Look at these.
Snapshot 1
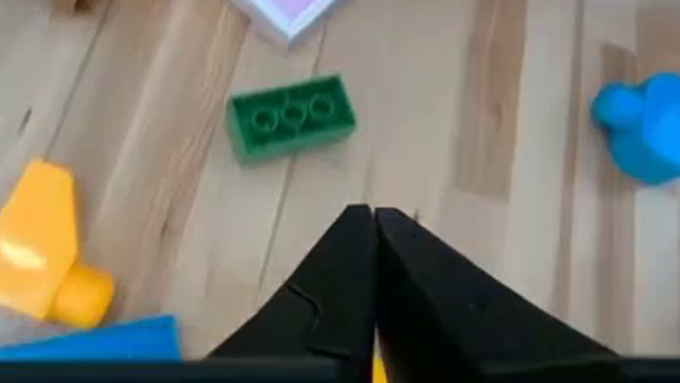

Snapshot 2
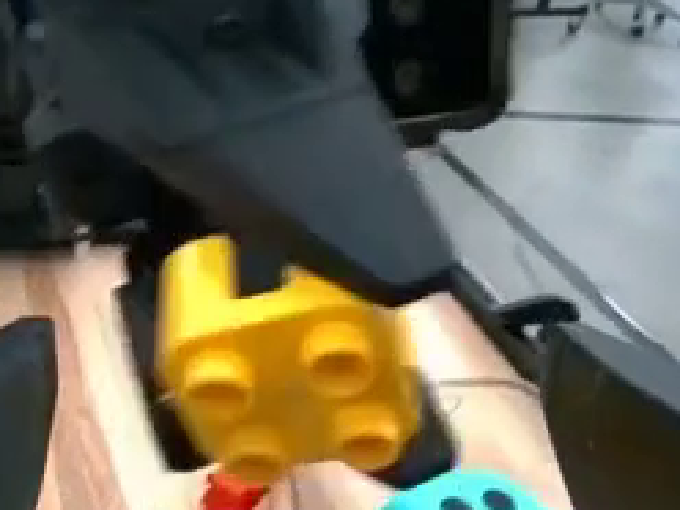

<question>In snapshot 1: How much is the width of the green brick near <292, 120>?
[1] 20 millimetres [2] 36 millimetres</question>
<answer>[2] 36 millimetres</answer>
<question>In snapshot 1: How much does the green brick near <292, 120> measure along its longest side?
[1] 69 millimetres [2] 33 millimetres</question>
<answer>[1] 69 millimetres</answer>
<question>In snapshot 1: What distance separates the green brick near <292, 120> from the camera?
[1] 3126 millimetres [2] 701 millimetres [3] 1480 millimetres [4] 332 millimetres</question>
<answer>[4] 332 millimetres</answer>
